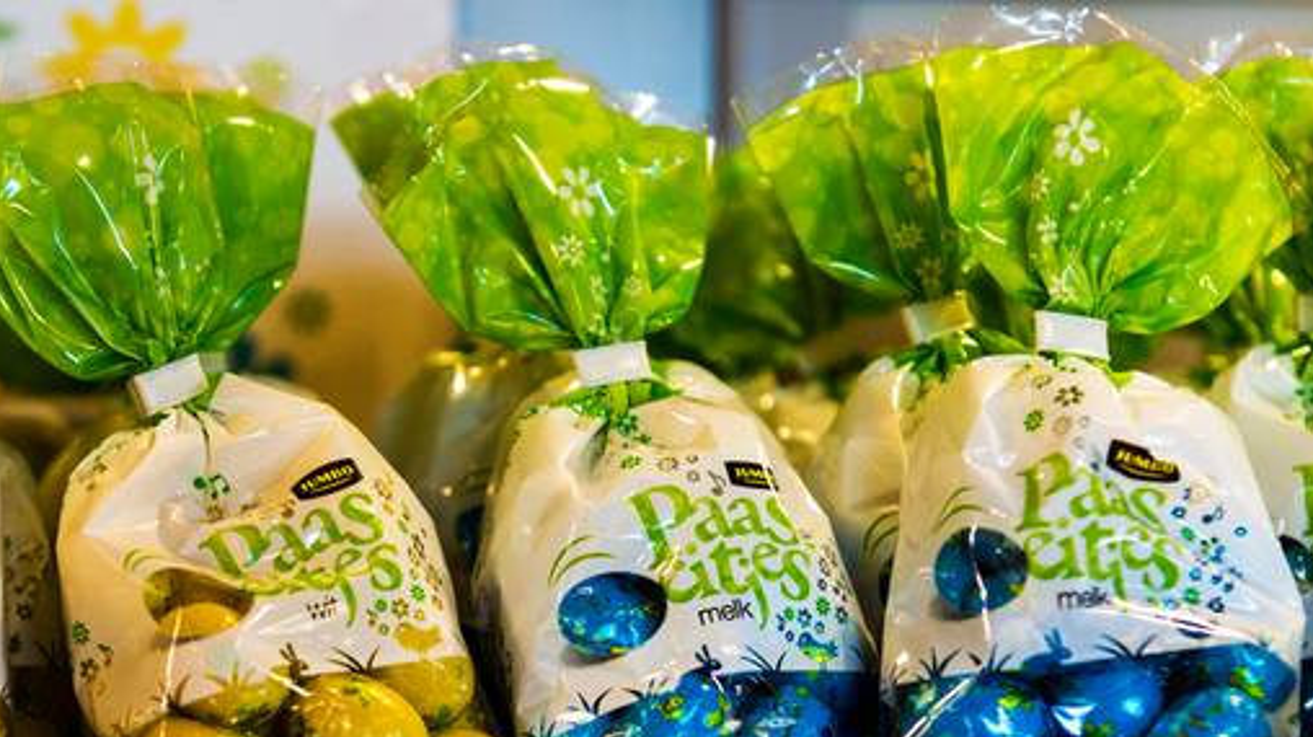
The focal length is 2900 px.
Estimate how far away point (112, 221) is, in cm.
72.2
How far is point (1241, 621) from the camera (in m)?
0.69
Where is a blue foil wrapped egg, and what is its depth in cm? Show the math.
Position in the image: (975, 727)
Endpoints: (903, 725), (1050, 730)
Span in the image = √((1050 − 903)² + (730 − 725)²) = 147 px
True span ≈ 3.4 cm
Depth = focal length × true span ÷ span in the image = 2900 × 3.4 ÷ 147 = 67.1 cm
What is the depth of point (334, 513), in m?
0.71
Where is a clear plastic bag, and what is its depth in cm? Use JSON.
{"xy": [1092, 583], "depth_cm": 68.7}
